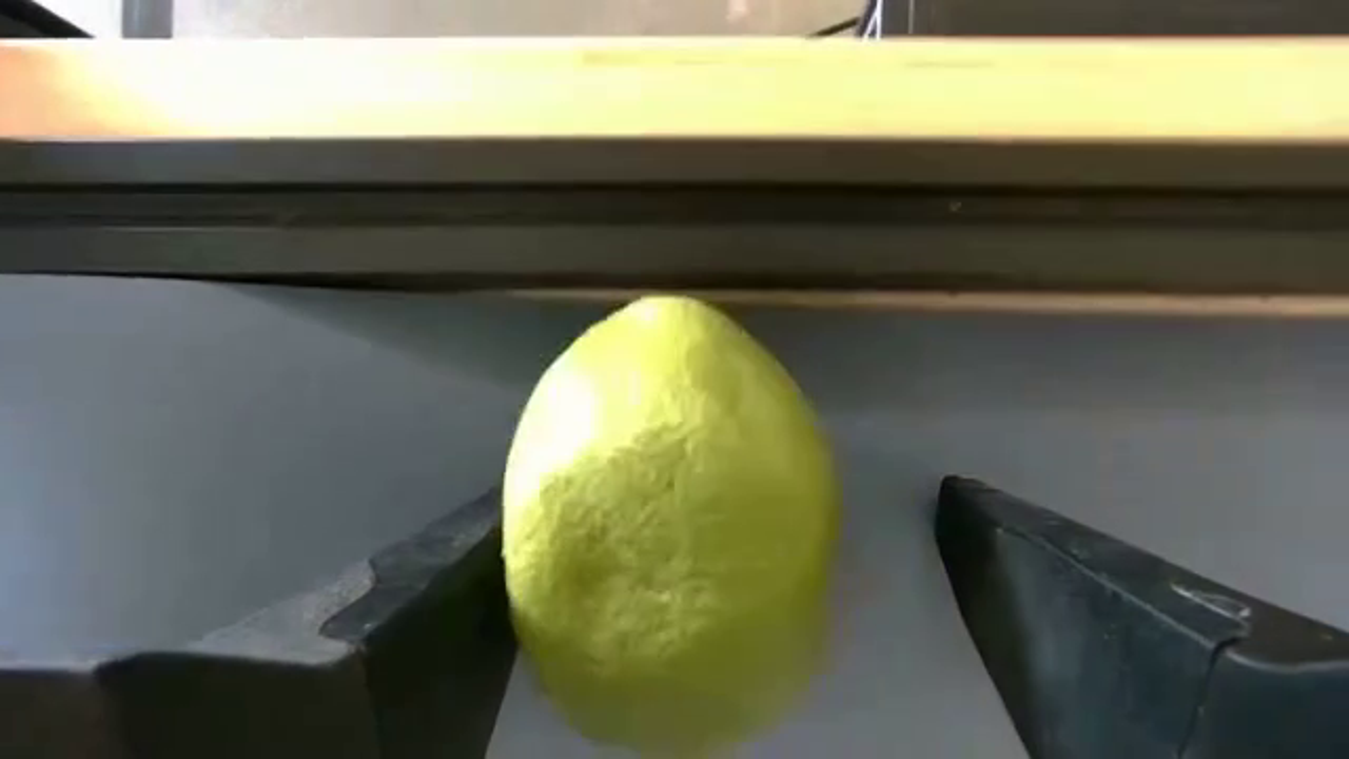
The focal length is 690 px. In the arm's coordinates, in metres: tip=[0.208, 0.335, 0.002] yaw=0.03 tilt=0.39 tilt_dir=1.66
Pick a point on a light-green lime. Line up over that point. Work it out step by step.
Light-green lime: at (671, 517)
Spot straight below the gripper: (743, 505)
Error right in the image ≈ -0.010 m
Error up in the image ≈ 0.003 m
Image right, in the arm's axes = (cos(yaw), sin(yaw)) = (cos(0.03), sin(0.03)) = (1.000, 0.030)
Image up, in the arm's axes = (-sin(yaw), cos(yaw)) = (-0.030, 1.000)
Move = error right × image right + error up × image up = -0.010 × (1.000, 0.030) + 0.003 × (-0.030, 1.000) = (-0.010, 0.003) m
New position = tip + move = (0.208, 0.335) + (-0.010, 0.003) = (0.198, 0.338) m
Length of the move = √((-0.010)² + 0.003²) = 0.010 m
Lined up before moving (within 0.02 m)? 0.010 < 0.02, so yes
